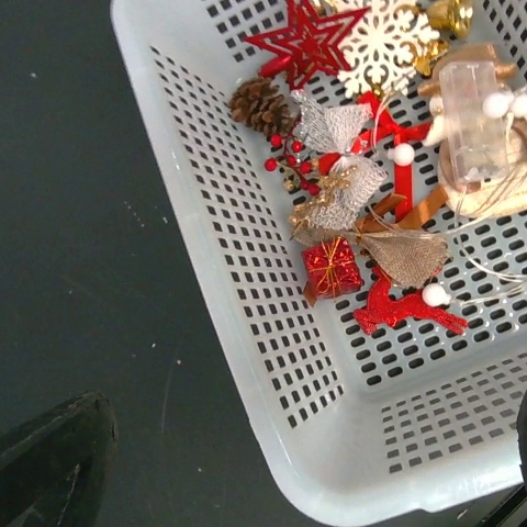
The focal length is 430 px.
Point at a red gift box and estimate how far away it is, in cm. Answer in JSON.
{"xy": [331, 266], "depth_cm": 27.5}
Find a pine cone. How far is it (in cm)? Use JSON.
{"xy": [257, 104], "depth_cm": 31.1}
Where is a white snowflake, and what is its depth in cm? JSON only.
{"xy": [379, 44], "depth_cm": 31.1}
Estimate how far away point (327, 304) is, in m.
0.311
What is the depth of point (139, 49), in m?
0.256
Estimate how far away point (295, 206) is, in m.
0.296
